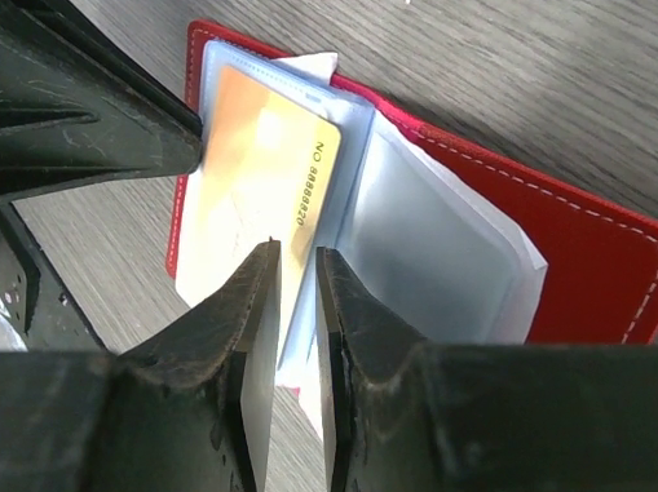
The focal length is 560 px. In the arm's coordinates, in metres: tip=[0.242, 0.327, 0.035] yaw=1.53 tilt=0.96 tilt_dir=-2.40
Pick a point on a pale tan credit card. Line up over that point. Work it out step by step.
Pale tan credit card: at (272, 143)
Going straight down, the gripper lands at: (307, 249)
Error right in the picture ~ -0.016 m
Error up in the picture ~ 0.027 m
Picture right, in the arm's axes = (cos(yaw), sin(yaw)) = (cos(1.53), sin(1.53)) = (0.041, 0.999)
Picture up, in the arm's axes = (-sin(yaw), cos(yaw)) = (-0.999, 0.041)
Move = error right * picture right + error up * picture up = -0.016 * (0.041, 0.999) + 0.027 * (-0.999, 0.041) = (-0.028, -0.015) m
Goal = tip + move = (0.242, 0.327) + (-0.028, -0.015) = (0.214, 0.312) m
Distance to move = sqrt((-0.028)**2 + (-0.015)**2) = 0.032 m
Already lined up (within 0.02 m)? 0.032 >= 0.02, so no
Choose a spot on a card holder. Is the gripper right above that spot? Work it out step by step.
Card holder: at (618, 255)
Going straight down, the gripper lands at: (307, 249)
Error right in the picture ~ 0.072 m
Error up in the picture ~ 0.016 m
Picture right, in the arm's axes = (cos(yaw), sin(yaw)) = (cos(1.53), sin(1.53)) = (0.041, 0.999)
Picture up, in the arm's axes = (-sin(yaw), cos(yaw)) = (-0.999, 0.041)
Move = error right * picture right + error up * picture up = 0.072 * (0.041, 0.999) + 0.016 * (-0.999, 0.041) = (-0.013, 0.073) m
Goal = tip + move = (0.242, 0.327) + (-0.013, 0.073) = (0.229, 0.400) m
Distance to move = sqrt((-0.013)**2 + 0.073**2) = 0.074 m
Lined up (within 0.02 m)? 0.074 >= 0.02, so no
